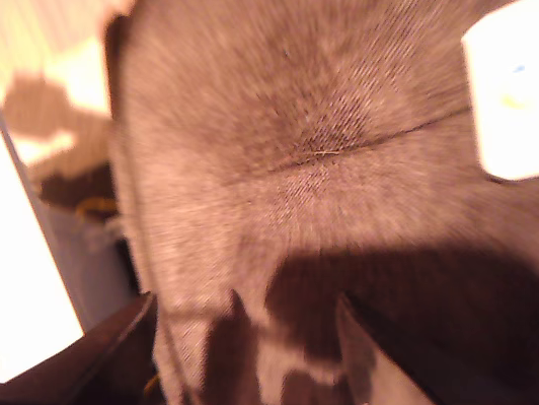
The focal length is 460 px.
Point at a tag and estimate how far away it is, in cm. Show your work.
Location: (517, 96)
Edges: (509, 4), (509, 180)
Apparent span = 180 - 4 = 176 px
Actual span ≈ 4.8 cm
Distance from the camera = focal length × actual span / apparent span = 460 × 4.8 / 176 = 12.5 cm
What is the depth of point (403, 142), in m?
0.154
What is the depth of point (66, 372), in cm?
8.6
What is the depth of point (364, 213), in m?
0.163
